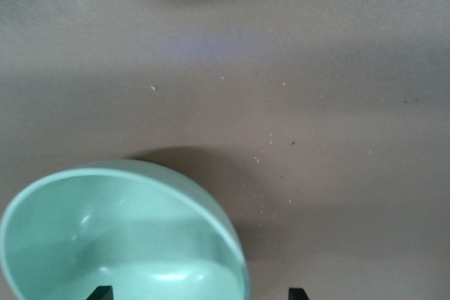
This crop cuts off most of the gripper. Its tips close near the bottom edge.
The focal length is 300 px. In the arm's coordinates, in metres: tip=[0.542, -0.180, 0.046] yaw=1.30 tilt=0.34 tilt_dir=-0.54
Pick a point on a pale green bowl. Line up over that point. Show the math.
Pale green bowl: pixel (131, 226)
Where the gripper would land: (211, 253)
Error right in the image ≈ -0.055 m
Error up in the image ≈ 0.012 m
Image right, in the arm's axes = (cos(yaw), sin(yaw)) = (cos(1.30), sin(1.30)) = (0.267, 0.964)
Image up, in the arm's axes = (-sin(yaw), cos(yaw)) = (-0.964, 0.267)
Move = error right × image right + error up × image up = -0.055 × (0.267, 0.964) + 0.012 × (-0.964, 0.267) = (-0.026, -0.050) m
New position = tip + move = (0.542, -0.180) + (-0.026, -0.050) = (0.516, -0.230) m
Distance to move = √((-0.026)² + (-0.050)²) = 0.056 m
Lined up to begin with (within 0.02 m)? 0.056 ≥ 0.02, so no
